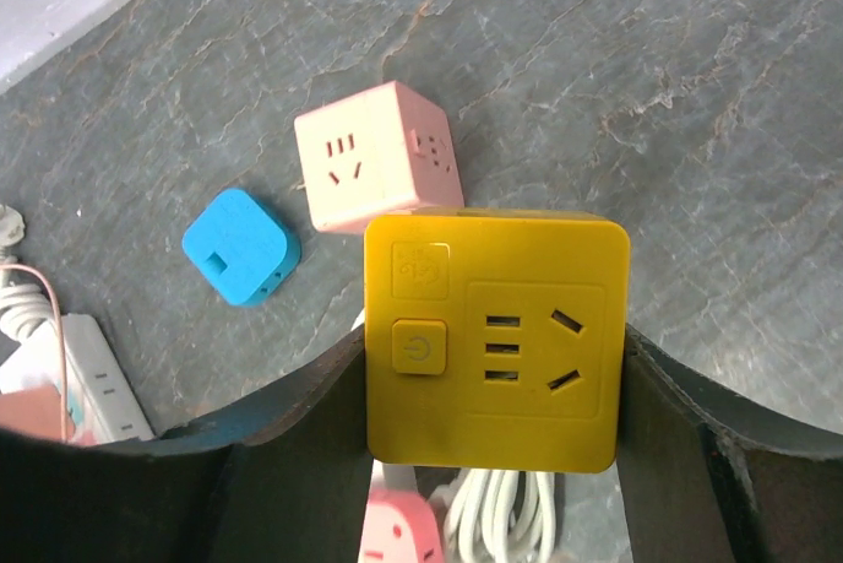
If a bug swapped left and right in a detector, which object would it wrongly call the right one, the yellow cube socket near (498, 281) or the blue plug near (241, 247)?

The blue plug.

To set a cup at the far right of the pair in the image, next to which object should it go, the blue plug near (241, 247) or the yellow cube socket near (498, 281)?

The yellow cube socket.

